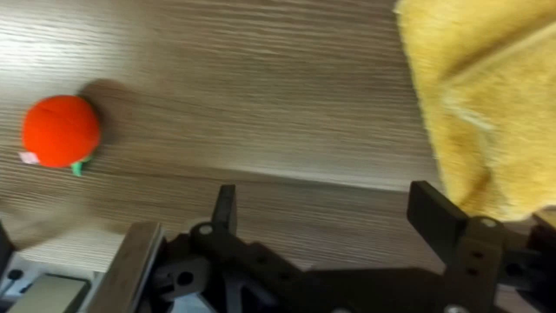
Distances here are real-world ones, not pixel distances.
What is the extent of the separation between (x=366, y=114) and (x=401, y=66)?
3.8 cm

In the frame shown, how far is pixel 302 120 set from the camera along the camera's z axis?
0.23 meters

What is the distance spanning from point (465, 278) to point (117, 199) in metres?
0.31

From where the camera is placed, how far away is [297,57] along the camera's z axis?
208mm

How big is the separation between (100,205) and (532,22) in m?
0.38

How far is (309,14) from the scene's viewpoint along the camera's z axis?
0.635ft

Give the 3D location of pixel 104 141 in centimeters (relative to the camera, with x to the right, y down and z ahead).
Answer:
(-15.2, -1.4, 28.2)

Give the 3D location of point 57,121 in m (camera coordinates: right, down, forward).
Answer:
(-0.169, -0.027, 0.245)

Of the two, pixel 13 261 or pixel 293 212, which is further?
pixel 13 261

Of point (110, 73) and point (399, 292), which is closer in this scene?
point (399, 292)

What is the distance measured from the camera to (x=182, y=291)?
0.10 metres

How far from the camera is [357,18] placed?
0.19 metres

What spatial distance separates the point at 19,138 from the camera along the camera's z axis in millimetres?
299

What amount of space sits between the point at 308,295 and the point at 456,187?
205mm

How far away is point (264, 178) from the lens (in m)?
0.27

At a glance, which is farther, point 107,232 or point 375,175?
point 107,232

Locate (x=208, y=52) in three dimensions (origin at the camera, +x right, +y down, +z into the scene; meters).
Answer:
(-0.047, -0.072, 0.220)

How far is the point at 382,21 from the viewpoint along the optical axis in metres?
0.19

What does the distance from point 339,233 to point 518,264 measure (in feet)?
0.62

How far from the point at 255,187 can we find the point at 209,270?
172 mm

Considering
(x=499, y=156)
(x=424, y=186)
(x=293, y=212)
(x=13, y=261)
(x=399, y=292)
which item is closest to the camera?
(x=399, y=292)

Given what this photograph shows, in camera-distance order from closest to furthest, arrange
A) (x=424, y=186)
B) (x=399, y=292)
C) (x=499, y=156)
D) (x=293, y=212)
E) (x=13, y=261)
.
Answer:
(x=399, y=292) → (x=424, y=186) → (x=499, y=156) → (x=293, y=212) → (x=13, y=261)

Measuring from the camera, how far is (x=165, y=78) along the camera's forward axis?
0.24 metres
